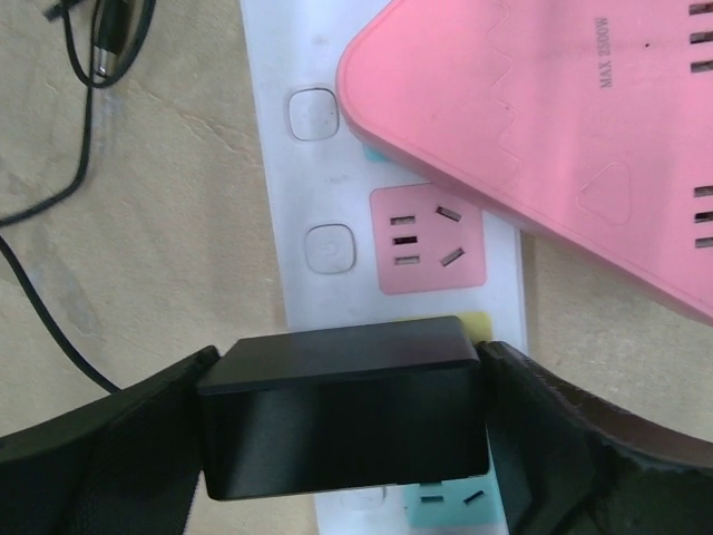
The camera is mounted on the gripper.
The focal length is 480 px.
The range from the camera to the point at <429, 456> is 11.0 cm.
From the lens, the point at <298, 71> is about 14.6 cm away.
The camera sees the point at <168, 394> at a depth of 10.5 cm.
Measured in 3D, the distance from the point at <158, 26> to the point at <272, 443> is 15.6 cm.
